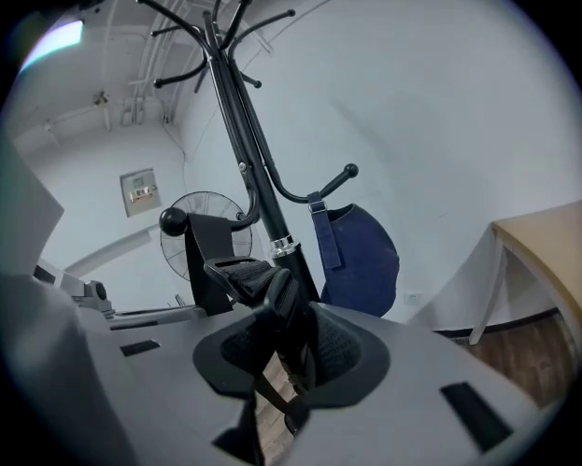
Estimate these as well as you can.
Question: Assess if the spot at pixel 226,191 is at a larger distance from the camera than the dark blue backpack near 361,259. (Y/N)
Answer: Y

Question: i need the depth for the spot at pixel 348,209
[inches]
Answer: roughly 7.1 inches

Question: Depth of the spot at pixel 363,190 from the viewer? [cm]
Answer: roughly 63.8 centimeters

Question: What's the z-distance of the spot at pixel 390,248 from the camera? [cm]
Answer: roughly 18.3 centimeters

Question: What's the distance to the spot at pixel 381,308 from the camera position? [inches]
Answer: roughly 7.4 inches

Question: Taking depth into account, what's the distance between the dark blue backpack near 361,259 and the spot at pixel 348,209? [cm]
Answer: roughly 6.8 centimeters

